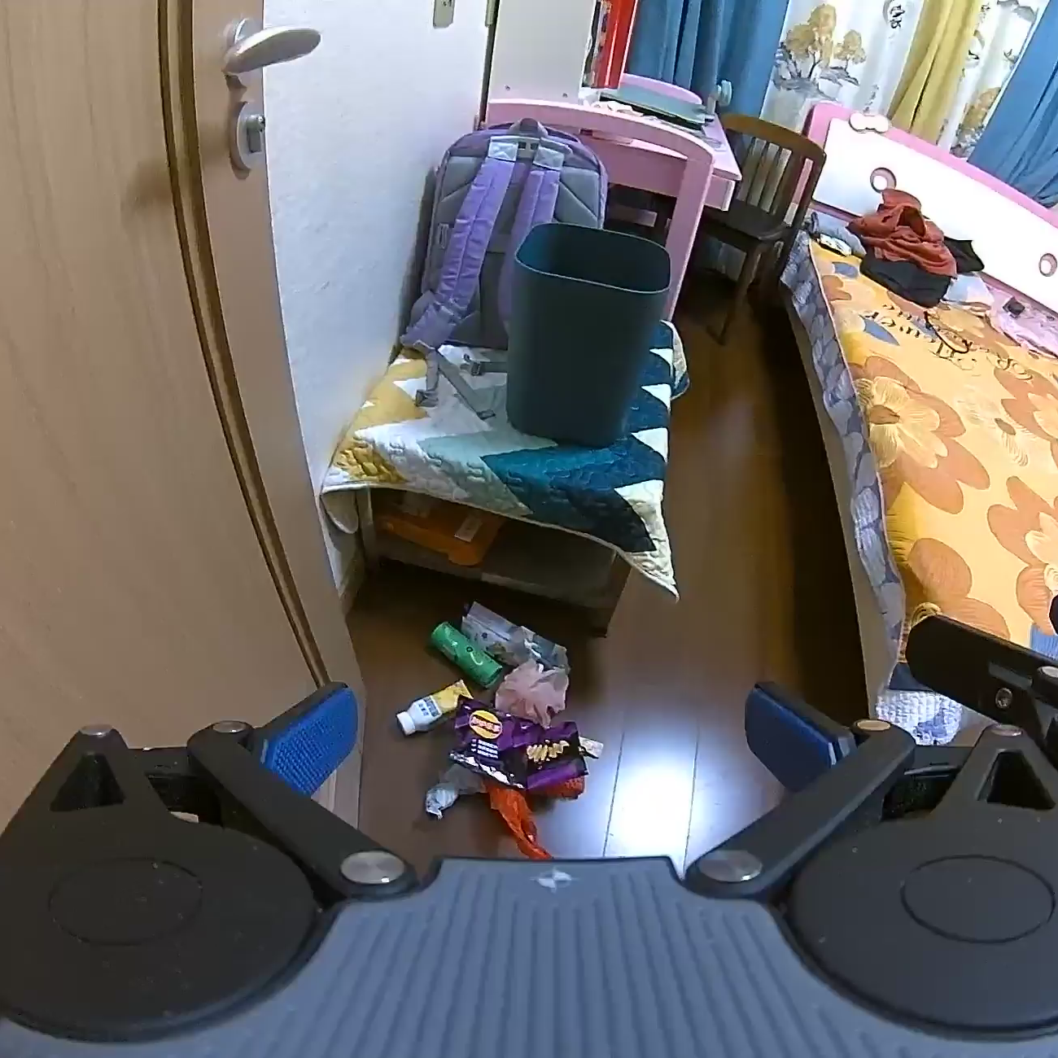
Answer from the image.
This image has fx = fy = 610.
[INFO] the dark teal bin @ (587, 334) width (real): 7.9 inches
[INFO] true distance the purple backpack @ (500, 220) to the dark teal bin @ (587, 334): 13.5 inches
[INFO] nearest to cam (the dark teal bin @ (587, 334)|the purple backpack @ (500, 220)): the dark teal bin
